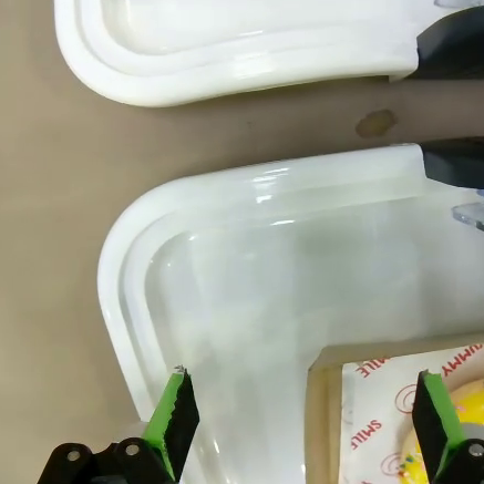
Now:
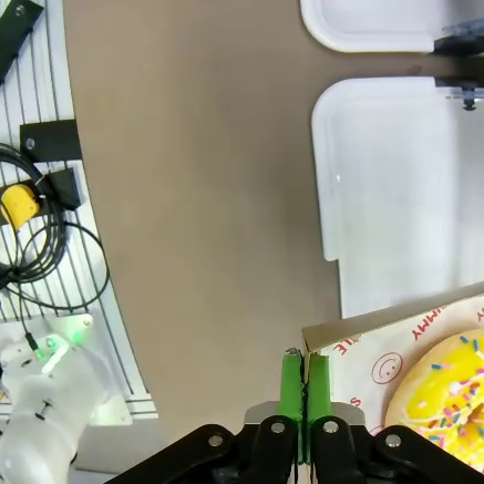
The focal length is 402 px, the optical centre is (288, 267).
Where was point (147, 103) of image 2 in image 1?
out of view
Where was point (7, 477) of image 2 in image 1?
out of view
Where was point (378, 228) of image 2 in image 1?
[302, 469]
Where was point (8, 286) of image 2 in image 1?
out of view
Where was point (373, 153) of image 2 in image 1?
[275, 341]
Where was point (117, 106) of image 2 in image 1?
out of view
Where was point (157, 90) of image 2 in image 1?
out of view
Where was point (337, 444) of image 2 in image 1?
on the gripper
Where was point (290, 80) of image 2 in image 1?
[74, 188]
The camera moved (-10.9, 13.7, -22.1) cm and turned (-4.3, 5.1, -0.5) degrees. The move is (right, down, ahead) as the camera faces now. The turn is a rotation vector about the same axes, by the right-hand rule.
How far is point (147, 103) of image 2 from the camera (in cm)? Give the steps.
Same point in image 1: out of view, so can't triangulate
Estimated depth ~ 36.3 cm
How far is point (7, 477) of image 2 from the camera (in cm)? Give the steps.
Same point in image 1: out of view, so can't triangulate
Estimated depth ~ 39.1 cm
